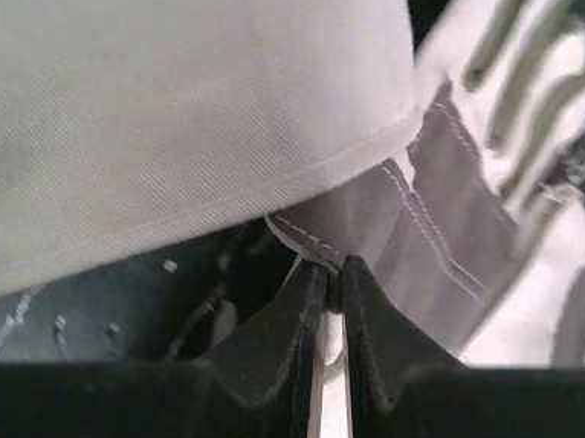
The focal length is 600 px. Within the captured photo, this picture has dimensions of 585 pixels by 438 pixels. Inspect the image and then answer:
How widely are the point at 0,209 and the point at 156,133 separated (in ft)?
0.109

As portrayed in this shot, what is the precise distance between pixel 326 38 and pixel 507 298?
0.609 feet

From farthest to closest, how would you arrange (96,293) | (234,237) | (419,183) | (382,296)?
1. (419,183)
2. (234,237)
3. (96,293)
4. (382,296)

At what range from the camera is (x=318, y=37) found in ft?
0.435

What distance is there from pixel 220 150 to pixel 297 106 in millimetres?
19

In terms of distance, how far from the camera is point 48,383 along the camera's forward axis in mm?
35

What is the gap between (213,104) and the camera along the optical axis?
0.422 feet

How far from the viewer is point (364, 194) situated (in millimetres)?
187

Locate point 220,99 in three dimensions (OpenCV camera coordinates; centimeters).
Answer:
(-1.5, -2.6, 12.9)

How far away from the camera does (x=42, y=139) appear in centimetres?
12.1

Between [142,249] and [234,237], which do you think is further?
[234,237]

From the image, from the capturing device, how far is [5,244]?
0.122 m

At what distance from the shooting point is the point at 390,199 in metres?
0.200

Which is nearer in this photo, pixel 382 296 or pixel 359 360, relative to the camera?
pixel 359 360

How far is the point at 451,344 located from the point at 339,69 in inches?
6.11

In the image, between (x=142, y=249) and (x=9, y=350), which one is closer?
(x=142, y=249)

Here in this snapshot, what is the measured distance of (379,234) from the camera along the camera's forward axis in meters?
0.199

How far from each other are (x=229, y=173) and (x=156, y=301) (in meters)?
0.061

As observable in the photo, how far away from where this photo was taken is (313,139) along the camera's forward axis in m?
0.135

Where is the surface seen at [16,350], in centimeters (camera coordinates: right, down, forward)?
(-6.9, 3.3, 15.5)

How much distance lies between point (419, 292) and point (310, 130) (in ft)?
0.369

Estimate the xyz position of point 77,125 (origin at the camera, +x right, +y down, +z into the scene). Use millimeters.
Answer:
(-43, -19, 123)

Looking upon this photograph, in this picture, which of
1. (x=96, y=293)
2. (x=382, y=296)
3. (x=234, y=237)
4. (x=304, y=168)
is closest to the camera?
(x=382, y=296)
